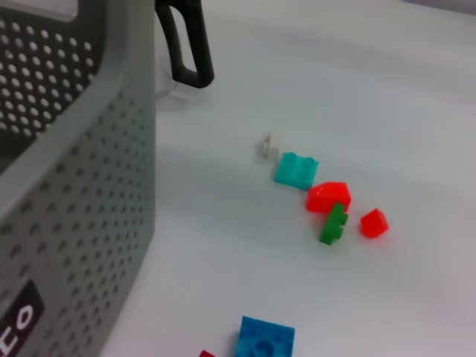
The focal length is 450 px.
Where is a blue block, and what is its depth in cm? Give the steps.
Pixel: (266, 338)
Edge pixels: (239, 336), (293, 345)
Size in pixels = √((293 − 239)² + (345 − 336)²) = 55 px
True size ≈ 3.1 cm
Depth = focal length × true size / size in pixels = 450 × 3.1 / 55 = 25.4 cm
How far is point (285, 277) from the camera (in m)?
0.304
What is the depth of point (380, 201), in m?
0.368
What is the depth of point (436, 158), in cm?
41.6
